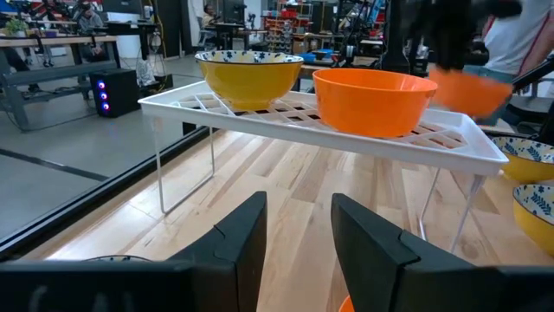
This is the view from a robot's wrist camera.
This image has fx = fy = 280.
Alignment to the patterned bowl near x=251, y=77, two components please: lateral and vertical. left: 3.9 centimetres, up: 3.6 centimetres
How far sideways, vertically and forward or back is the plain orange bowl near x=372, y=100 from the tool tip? right: 6.7 centimetres, up: 2.1 centimetres, forward: 14.0 centimetres
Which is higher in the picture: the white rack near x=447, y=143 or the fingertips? the white rack near x=447, y=143
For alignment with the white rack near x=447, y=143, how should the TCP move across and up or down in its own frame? right: 14.7 centimetres, down: 2.0 centimetres
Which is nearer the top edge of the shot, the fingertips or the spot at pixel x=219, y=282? the fingertips
